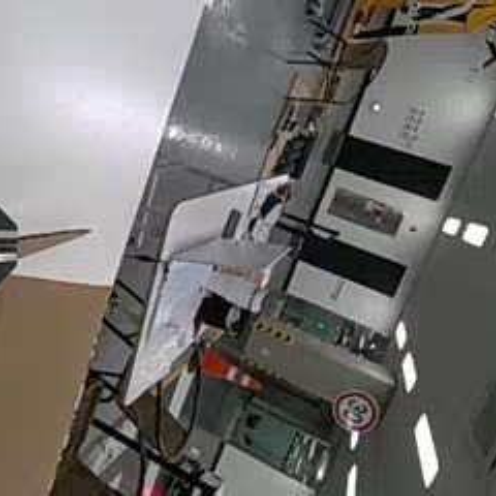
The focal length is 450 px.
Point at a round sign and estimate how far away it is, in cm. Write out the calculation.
Position in the image: (356, 408)
Opposite edges: (333, 411), (379, 411)
Apparent span = 379 - 333 = 46 px
Physical span: about 45.3 cm
Depth = focal length * physical span / apparent span = 450 * 45.3 / 46 = 443.2 cm
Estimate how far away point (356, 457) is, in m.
8.235
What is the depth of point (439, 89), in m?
8.978
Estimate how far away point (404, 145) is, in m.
9.341
